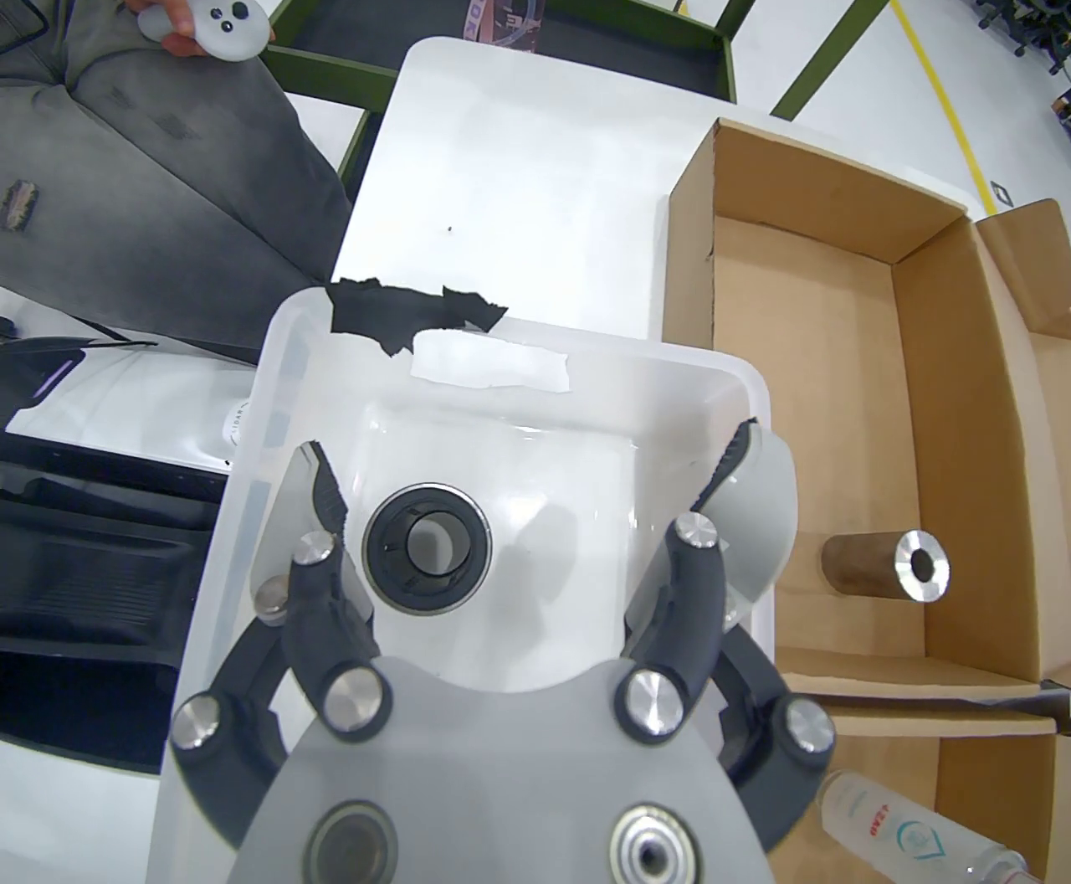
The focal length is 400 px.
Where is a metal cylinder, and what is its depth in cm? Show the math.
Position in the image: (887, 567)
Edges: (883, 532), (887, 597)
Size in the image = √((887 − 883)² + (597 − 532)²) = 65 px
Actual size ≈ 3.6 cm
Depth = focal length × actual size / size in the image = 400 × 3.6 / 65 = 22.2 cm
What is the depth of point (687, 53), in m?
0.641
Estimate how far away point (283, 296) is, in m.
0.481
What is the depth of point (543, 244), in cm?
28.7
